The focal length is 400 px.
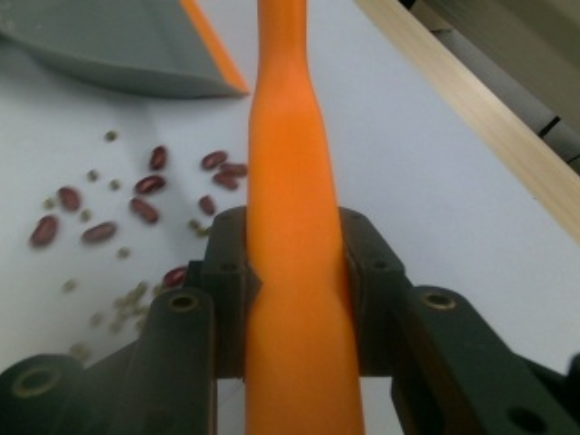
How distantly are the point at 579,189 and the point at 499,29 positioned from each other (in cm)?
117.5

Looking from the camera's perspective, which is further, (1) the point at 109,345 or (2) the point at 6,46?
(2) the point at 6,46

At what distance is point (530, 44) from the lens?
122.7cm

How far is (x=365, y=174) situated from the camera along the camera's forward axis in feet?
0.812

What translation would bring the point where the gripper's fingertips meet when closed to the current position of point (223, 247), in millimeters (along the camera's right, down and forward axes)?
(-12, 0, -29)

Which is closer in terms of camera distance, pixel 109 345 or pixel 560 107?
pixel 109 345

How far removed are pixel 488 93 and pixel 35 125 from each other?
1.248ft

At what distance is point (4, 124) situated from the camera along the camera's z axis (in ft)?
0.633

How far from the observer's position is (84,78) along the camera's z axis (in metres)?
0.220

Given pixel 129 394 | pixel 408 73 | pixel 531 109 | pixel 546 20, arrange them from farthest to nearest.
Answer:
pixel 531 109 > pixel 546 20 > pixel 408 73 > pixel 129 394

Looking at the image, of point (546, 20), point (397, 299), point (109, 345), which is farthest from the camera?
point (546, 20)

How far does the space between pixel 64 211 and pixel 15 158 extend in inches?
1.64

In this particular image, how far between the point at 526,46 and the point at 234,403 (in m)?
1.425

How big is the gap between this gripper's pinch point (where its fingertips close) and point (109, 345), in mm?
90

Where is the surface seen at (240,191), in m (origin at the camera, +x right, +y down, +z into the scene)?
(-0.027, -0.014, 0.213)

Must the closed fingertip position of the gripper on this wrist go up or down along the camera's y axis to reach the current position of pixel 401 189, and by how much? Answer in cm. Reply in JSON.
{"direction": "up", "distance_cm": 2.4}

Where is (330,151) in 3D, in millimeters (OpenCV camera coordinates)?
(25, -42, 251)

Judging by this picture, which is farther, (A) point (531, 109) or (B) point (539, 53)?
(A) point (531, 109)

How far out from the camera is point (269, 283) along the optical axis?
3.10 inches

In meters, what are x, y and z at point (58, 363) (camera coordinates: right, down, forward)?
(-0.035, 0.022, 0.057)

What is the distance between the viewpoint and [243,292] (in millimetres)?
77

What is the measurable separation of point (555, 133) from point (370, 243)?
1.904 meters

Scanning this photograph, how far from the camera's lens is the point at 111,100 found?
22.3 centimetres

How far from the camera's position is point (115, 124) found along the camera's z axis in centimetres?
21.4

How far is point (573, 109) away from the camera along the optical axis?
117.6cm

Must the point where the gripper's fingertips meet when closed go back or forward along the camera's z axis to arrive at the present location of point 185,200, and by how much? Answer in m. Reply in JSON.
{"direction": "forward", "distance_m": 0.086}

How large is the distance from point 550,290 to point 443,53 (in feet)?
0.884
